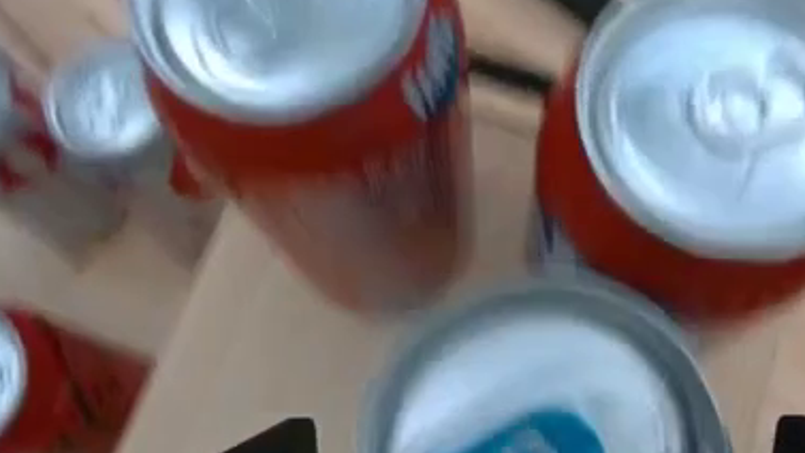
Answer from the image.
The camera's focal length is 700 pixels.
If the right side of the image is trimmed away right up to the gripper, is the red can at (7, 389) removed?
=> No
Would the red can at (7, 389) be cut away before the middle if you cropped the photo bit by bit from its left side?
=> Yes
